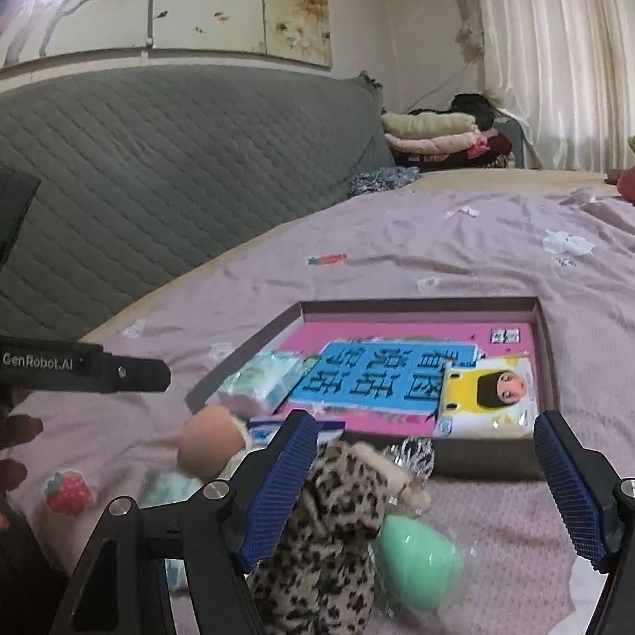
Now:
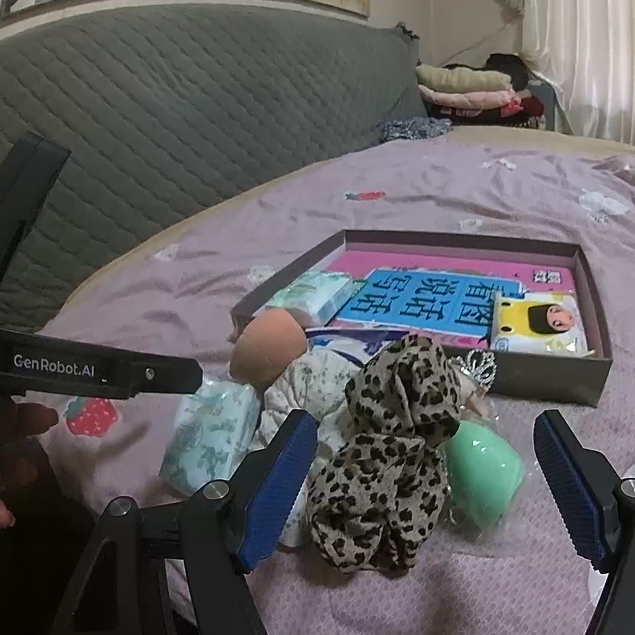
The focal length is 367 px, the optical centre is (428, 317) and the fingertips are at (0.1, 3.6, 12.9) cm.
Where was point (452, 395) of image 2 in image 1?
[369, 500]
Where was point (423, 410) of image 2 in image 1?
[336, 520]
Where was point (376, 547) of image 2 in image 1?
out of view
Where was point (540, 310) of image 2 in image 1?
[490, 380]
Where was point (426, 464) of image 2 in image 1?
[354, 564]
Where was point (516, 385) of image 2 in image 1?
[461, 468]
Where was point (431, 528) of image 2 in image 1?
[363, 622]
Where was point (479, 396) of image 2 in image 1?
[416, 487]
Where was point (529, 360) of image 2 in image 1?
[468, 445]
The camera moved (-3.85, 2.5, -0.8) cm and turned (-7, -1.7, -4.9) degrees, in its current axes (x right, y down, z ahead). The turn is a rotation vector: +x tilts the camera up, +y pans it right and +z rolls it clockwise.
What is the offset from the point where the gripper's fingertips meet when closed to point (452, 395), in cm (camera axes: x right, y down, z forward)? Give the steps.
Match in image 1: (369, 500)
Lens distortion: too large to triangulate
Depth by eye ≈ 16.5 cm
Right of the camera = (x − centre x) × depth ÷ focal length = (452 − 428) × 16.5 ÷ 367 = 1.1 cm
Down from the camera = (y − centre y) × depth ÷ focal length = (395 − 317) × 16.5 ÷ 367 = 3.5 cm
Offset = (right, down, depth) − fingertips = (1.1, 3.5, 16.5) − (0.1, 3.6, 12.9) = (1.0, -0.1, 3.6) cm
Would the fingertips close on that exact spot? no
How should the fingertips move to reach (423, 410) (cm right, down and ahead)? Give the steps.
Match in image 1: (336, 520)
Lens distortion: too large to triangulate
Depth by eye ≈ 15.0 cm
Right of the camera = (x − centre x) × depth ÷ focal length = (423 − 428) × 15.0 ÷ 367 = -0.2 cm
Down from the camera = (y − centre y) × depth ÷ focal length = (410 − 317) × 15.0 ÷ 367 = 3.8 cm
Offset = (right, down, depth) − fingertips = (-0.2, 3.8, 15.0) − (0.1, 3.6, 12.9) = (-0.3, 0.2, 2.1) cm
Would the fingertips close on that exact spot? no
